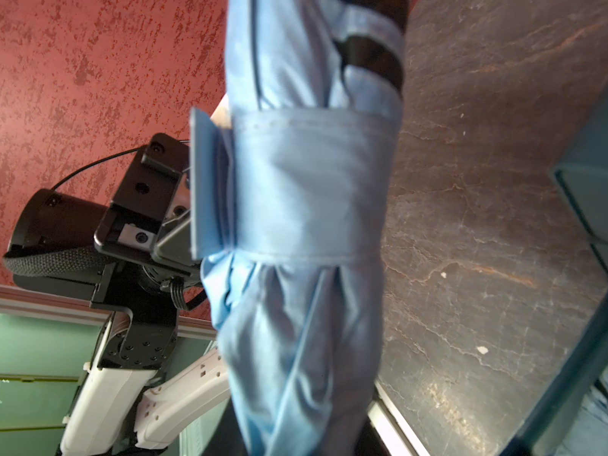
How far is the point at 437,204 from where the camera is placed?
0.35m

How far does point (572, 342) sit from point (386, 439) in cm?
20.9

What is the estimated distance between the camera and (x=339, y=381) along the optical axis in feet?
0.20

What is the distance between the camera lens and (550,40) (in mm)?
310

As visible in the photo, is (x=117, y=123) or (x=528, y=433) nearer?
(x=528, y=433)

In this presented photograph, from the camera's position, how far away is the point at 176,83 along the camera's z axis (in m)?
0.45

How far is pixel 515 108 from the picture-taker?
31.6 cm

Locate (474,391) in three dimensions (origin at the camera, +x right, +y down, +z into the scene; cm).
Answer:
(16.8, 15.1, 26.3)

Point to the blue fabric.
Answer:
(307,198)

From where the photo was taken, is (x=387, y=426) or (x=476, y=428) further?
(x=387, y=426)

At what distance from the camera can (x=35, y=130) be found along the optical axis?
15.32 inches

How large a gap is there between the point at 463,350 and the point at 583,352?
0.10 meters

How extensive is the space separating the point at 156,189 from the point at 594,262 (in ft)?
1.14

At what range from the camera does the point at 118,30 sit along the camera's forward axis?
1.266 ft

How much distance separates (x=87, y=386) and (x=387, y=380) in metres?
0.32

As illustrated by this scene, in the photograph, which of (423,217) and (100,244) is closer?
(100,244)

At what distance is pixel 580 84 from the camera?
0.28 meters

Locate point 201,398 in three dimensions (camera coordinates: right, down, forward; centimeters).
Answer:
(-12.4, 19.0, 30.4)
